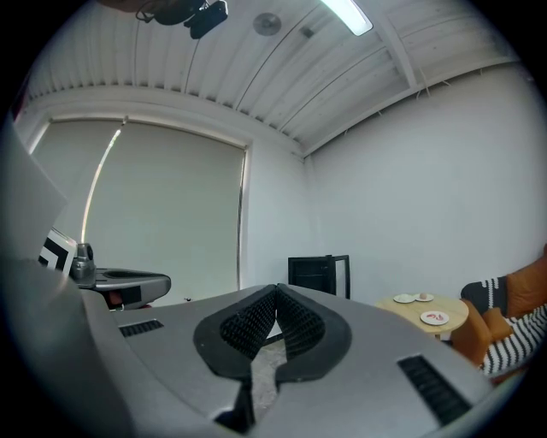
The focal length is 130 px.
does the spot at [301, 239] sit closer to the lens than the fridge at [319, 272] does
Answer yes or no.
=> no
Identify whichever of the spot at [310, 161] and the spot at [229, 150] lies farther from the camera. Reply in plain English.
=> The spot at [310, 161], by depth.
Which is the more faraway one, the spot at [355, 227] or the spot at [240, 159]? Reply in plain English.
=> It would be the spot at [240, 159].
What distance separates the spot at [379, 146] from the camera? Reply in plain English.
=> The depth is 1.28 meters.
Depth estimate for the spot at [300, 198], please. Reply in plain English.
=> I'd say 2.06 meters.
